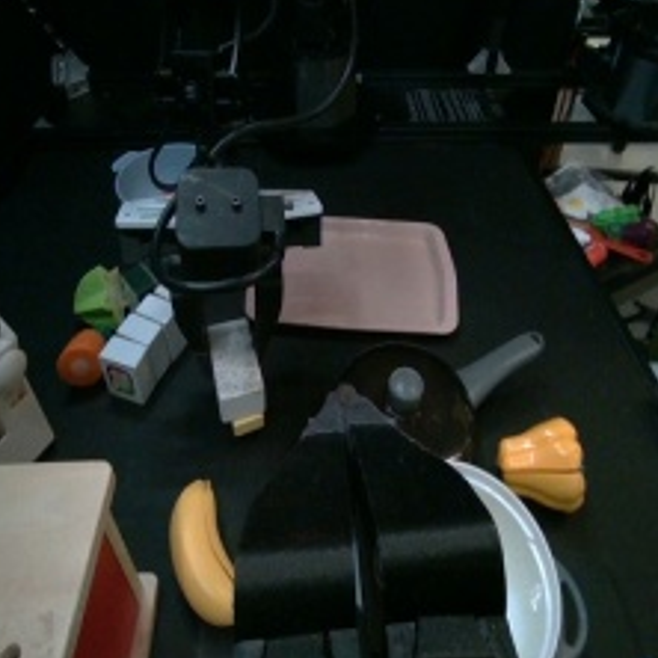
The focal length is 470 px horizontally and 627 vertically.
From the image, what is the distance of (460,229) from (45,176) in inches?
21.11

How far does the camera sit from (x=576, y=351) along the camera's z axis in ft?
1.46

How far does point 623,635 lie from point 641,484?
102 millimetres

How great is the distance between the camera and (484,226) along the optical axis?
55.8 cm

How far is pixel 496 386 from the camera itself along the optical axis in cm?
41.8

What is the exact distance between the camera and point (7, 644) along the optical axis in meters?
0.19

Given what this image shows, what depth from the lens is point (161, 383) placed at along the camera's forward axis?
0.42 metres

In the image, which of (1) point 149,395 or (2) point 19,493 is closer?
(2) point 19,493

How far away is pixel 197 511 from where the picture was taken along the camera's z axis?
12.33 inches

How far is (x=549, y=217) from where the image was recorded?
56.9 cm

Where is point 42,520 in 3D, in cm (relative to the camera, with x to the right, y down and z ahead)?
(-13.8, 6.9, 22.1)

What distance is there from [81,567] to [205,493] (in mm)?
120

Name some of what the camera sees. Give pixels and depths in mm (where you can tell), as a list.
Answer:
- sushi (247,425)
- black pan (419,407): 351 mm
- white plate (532,570): 271 mm
- banana (197,543): 300 mm
- pink tray (366,274): 503 mm

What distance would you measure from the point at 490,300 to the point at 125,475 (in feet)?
1.20

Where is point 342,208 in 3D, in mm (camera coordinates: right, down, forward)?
(17, -111, 577)

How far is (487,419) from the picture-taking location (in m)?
0.40

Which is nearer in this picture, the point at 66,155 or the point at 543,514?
the point at 543,514

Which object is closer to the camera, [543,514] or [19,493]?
[19,493]
